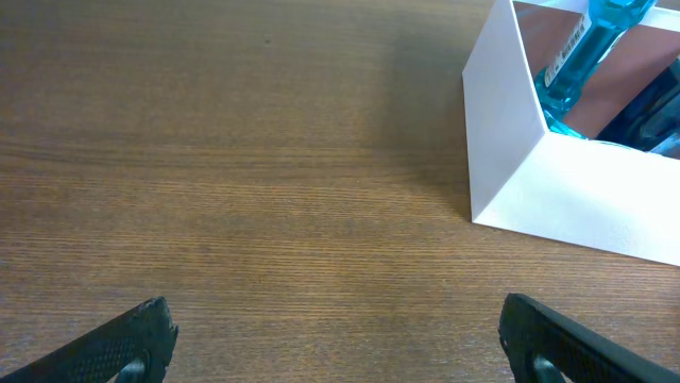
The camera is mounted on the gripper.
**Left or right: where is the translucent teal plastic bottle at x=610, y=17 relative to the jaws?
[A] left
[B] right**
[B]

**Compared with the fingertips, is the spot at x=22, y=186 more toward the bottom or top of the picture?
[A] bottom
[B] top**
[B]

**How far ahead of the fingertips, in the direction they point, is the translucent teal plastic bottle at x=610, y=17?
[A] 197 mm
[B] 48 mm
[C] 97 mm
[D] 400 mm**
[A]

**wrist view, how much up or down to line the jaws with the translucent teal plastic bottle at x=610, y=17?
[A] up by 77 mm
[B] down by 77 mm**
[A]

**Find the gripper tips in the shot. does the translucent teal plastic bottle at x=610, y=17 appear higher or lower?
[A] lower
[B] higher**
[B]

